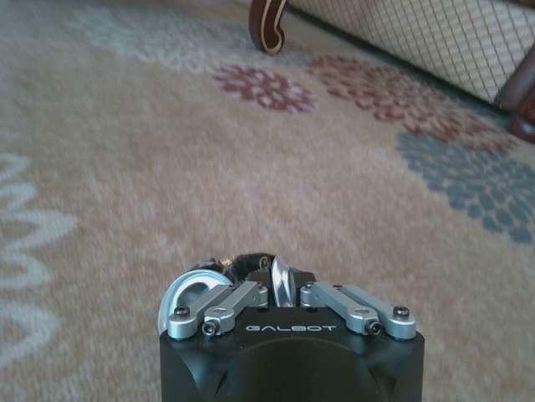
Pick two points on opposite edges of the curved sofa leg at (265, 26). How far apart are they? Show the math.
Physical size: about 7.9 cm
Edges: (248, 25), (280, 27)
Apparent size = sqrt((280 - 248)^2 + (27 - 25)^2) = 32 px
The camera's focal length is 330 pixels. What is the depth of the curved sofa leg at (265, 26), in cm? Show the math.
Depth = focal length * physical size / apparent size = 330 * 7.9 / 32 = 81.5 cm
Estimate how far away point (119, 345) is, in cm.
21.2
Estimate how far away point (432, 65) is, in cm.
93.1
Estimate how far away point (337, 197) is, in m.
0.40
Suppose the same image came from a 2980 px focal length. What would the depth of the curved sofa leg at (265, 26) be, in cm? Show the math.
Depth = focal length * physical size / apparent size = 2980 * 7.9 / 32 = 735.7 cm
